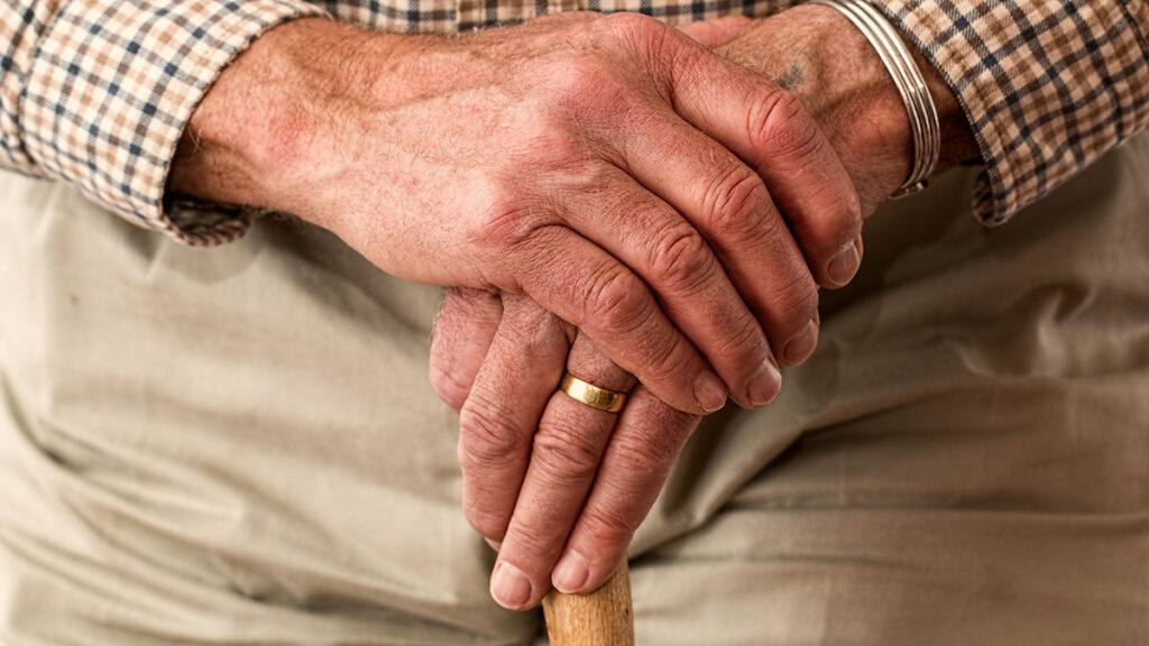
### how far is the gold wedding ring near (x=591, y=395) from pixel (x=58, y=312) in real life
24.4 centimetres

### What is the Euclidean distance between pixel (x=922, y=465) and pixel (x=228, y=526)?
27.3 centimetres

### Nearer to camera: the gold wedding ring near (x=591, y=395), or pixel (x=1133, y=407)?
the gold wedding ring near (x=591, y=395)

### How far back from the lens is pixel (x=922, y=465)?
62.1 centimetres

### Could you estimate how far pixel (x=228, y=526) is from the camera?
63.7 centimetres

